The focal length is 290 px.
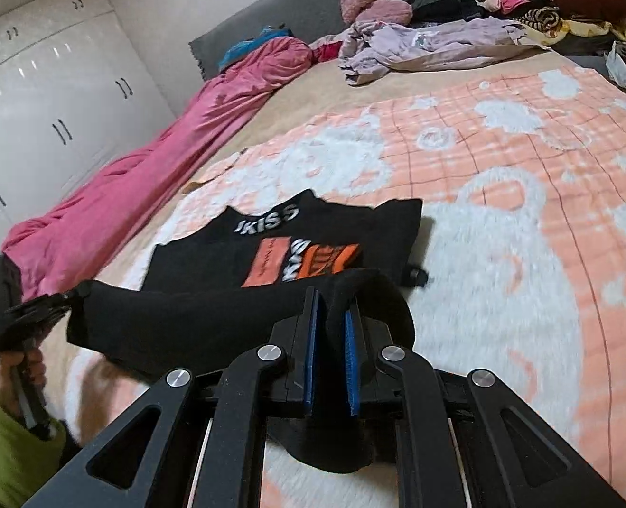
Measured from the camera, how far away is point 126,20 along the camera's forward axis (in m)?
1.738

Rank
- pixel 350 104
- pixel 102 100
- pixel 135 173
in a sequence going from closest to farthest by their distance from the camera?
1. pixel 350 104
2. pixel 135 173
3. pixel 102 100

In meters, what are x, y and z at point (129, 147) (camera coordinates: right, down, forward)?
(-1.677, -0.917, 2.141)

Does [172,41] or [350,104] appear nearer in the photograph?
[350,104]

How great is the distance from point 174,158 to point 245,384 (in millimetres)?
892

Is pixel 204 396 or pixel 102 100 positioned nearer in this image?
pixel 204 396

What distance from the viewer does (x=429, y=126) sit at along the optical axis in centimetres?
38.5

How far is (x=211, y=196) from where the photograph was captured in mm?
573

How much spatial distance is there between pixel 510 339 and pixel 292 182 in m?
0.374

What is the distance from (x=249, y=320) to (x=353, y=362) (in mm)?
78

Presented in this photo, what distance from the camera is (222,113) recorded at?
3.057ft

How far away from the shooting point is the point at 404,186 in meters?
0.317

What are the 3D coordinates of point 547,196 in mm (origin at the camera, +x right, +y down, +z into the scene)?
(220, -49, 205)

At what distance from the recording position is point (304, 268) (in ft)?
0.876

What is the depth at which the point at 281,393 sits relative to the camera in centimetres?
6.8

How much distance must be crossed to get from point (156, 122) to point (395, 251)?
9.769ft

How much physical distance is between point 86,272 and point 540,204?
94.7 centimetres

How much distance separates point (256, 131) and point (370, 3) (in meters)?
1.147

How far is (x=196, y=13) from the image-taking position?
5.499ft

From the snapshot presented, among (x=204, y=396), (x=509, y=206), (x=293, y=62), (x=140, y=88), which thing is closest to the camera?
(x=204, y=396)

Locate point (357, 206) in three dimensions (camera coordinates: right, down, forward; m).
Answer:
(0.048, -0.051, 0.309)

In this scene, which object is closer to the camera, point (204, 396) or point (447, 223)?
point (204, 396)

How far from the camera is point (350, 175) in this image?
1.267 ft
